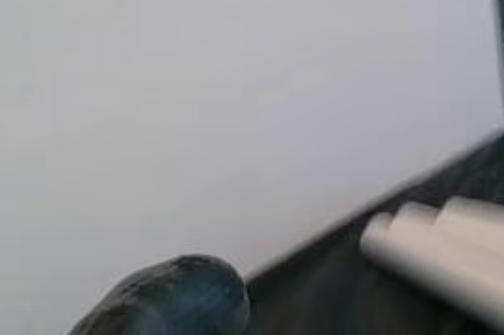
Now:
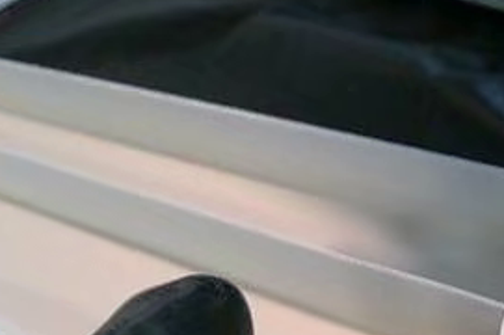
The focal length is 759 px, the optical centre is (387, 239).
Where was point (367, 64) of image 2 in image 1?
out of view
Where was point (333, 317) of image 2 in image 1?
out of view
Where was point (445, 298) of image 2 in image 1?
out of view
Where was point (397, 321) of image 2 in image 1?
out of view
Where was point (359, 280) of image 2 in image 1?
out of view
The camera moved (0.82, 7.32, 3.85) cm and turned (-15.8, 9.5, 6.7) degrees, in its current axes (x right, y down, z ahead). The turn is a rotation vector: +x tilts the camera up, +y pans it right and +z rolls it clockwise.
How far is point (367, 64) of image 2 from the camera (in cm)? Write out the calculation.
Match in image 1: out of view, so can't triangulate
Estimated depth ≈ 34.5 cm
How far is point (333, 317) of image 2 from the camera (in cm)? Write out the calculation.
Match in image 1: out of view, so can't triangulate
Estimated depth ≈ 23.6 cm
